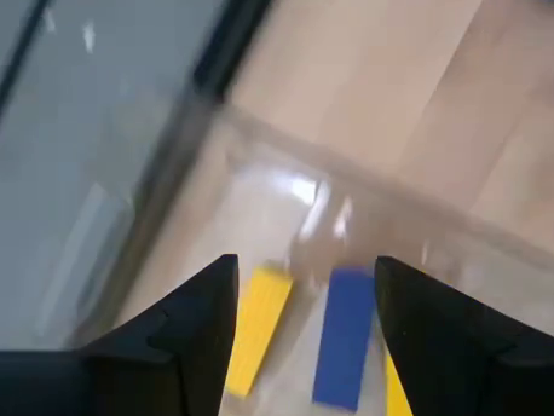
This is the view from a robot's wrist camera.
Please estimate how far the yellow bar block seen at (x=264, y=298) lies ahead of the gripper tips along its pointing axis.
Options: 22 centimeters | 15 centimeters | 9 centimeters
9 centimeters
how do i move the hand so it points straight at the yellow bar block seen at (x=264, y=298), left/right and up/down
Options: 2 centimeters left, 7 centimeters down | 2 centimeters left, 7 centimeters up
2 centimeters left, 7 centimeters down
